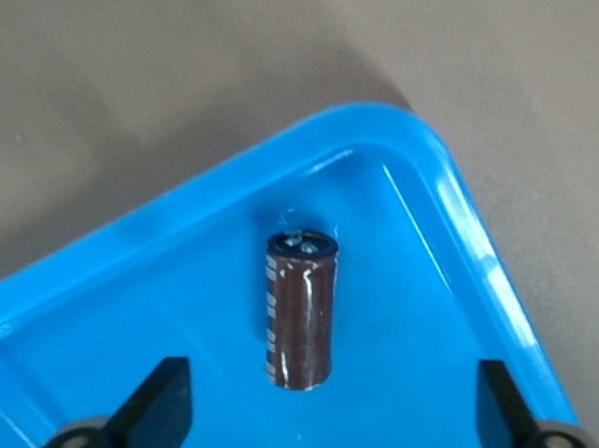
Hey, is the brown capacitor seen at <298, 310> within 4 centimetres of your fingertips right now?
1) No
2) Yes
1)
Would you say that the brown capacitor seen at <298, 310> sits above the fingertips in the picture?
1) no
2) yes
2)
